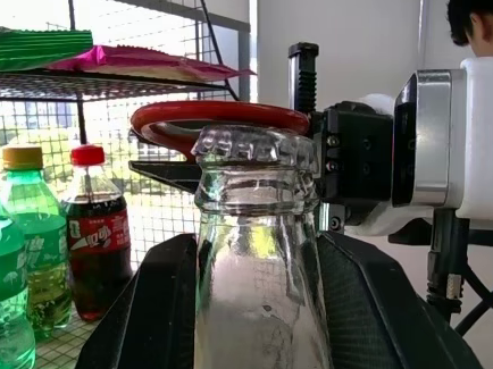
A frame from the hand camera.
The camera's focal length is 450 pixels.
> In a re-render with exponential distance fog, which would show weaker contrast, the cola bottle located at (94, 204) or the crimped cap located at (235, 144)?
The cola bottle
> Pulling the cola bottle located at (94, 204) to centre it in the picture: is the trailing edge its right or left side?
Left
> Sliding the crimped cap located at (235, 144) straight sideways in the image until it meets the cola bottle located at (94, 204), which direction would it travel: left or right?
Left
